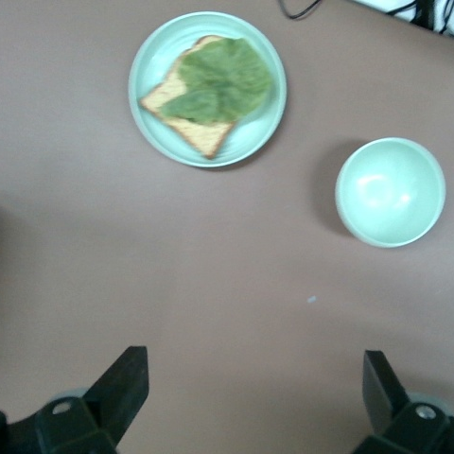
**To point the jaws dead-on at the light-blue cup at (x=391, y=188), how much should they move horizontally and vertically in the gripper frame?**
right by 16.2 centimetres, then up by 9.0 centimetres

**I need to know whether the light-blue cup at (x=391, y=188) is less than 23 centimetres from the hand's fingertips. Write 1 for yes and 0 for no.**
0

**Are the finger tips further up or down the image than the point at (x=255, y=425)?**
up

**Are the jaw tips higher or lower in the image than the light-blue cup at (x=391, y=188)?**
lower

